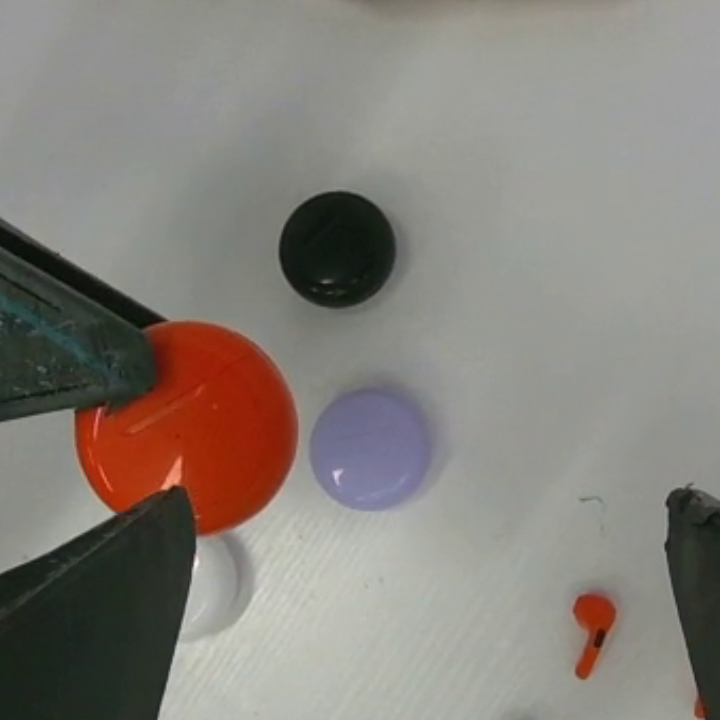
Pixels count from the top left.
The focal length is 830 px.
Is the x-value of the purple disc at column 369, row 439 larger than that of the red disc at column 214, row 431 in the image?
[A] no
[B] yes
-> B
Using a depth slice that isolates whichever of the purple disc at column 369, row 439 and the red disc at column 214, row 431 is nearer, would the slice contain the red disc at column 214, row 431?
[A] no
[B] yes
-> B
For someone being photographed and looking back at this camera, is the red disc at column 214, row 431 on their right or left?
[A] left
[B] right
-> B
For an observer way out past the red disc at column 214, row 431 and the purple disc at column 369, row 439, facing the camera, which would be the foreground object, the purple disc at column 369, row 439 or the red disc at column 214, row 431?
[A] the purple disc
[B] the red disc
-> A
